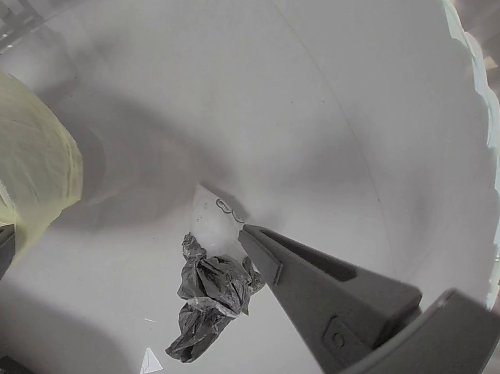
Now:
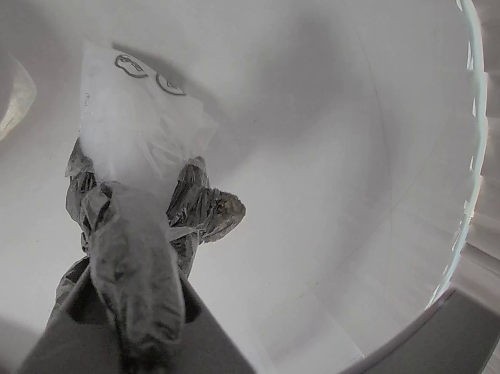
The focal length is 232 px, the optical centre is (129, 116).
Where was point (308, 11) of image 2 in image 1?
[328, 151]
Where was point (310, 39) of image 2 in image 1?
[328, 171]
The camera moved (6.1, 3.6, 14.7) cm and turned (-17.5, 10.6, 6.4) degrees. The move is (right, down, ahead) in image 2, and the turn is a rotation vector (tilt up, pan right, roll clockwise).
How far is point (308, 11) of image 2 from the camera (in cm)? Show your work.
In image 1: (328, 151)
Lens distortion: too large to triangulate
Estimated depth ≈ 19.7 cm
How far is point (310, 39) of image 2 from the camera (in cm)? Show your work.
In image 1: (328, 171)
Lens distortion: too large to triangulate
Estimated depth ≈ 20.0 cm
